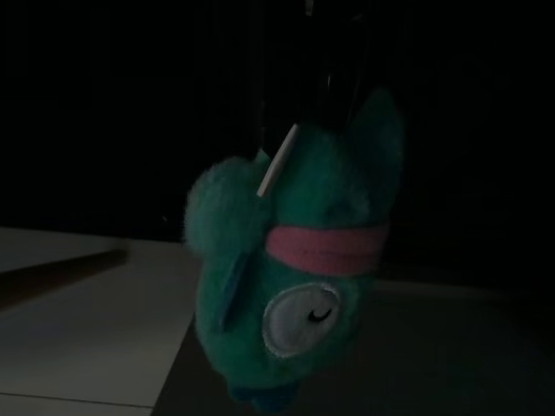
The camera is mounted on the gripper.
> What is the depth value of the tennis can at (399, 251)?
I don't see any tennis can in this image.
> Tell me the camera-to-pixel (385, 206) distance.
about 96 mm
